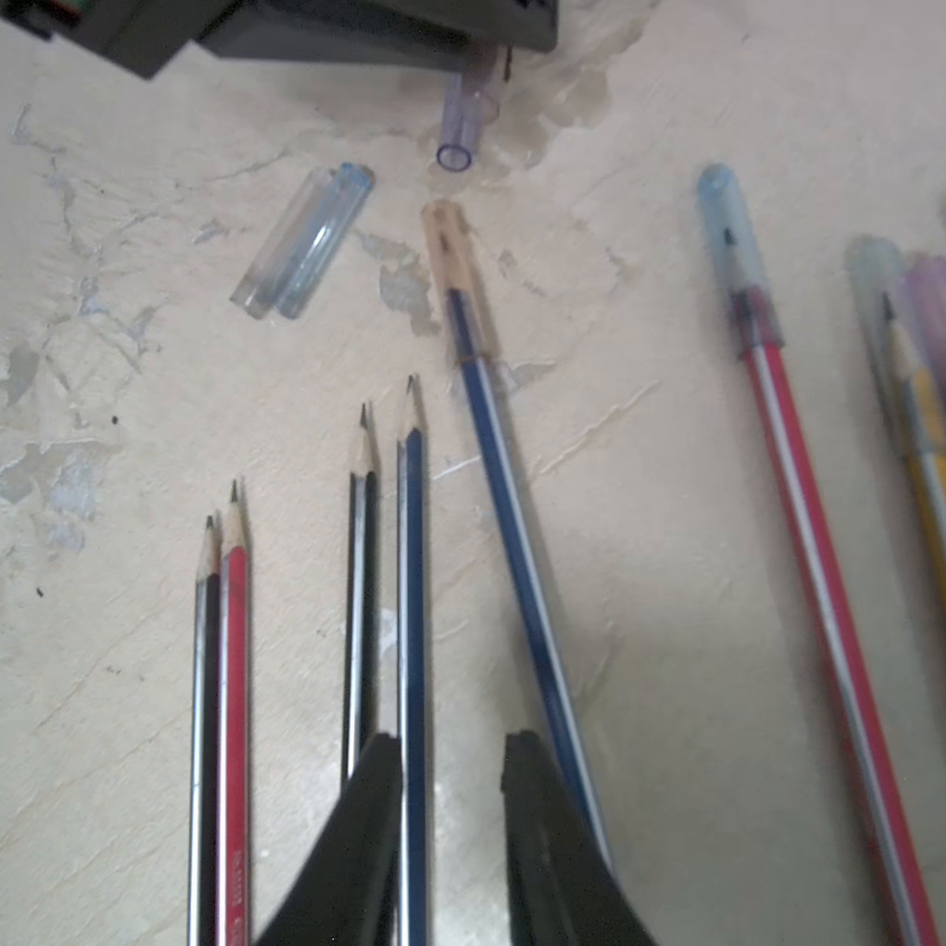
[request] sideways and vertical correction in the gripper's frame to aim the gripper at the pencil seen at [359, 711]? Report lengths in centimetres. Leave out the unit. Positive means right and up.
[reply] -2.4, -2.3
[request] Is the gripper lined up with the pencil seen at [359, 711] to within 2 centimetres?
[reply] No.
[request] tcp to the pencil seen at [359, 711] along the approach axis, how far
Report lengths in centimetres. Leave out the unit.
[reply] 3.2
